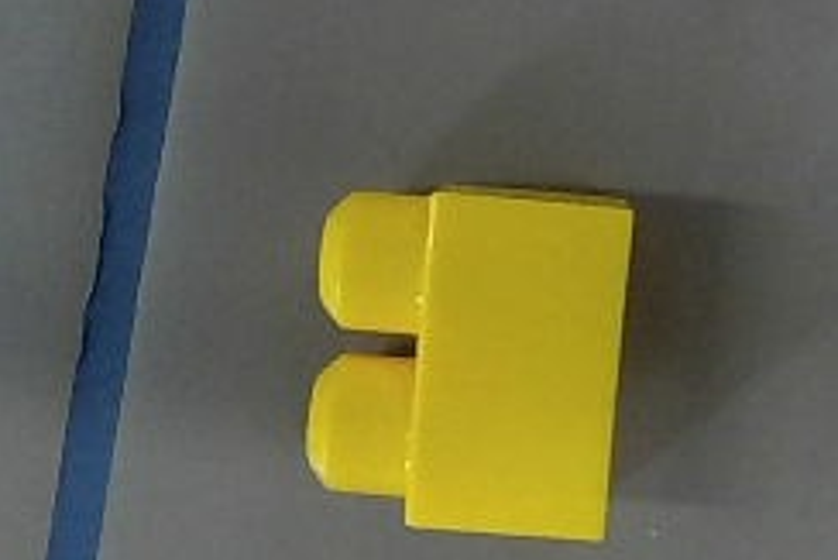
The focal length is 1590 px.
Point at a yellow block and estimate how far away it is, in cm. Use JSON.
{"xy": [485, 427], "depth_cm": 27.8}
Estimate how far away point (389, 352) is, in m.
0.297
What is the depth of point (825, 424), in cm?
29.7
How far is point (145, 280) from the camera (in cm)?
29.4
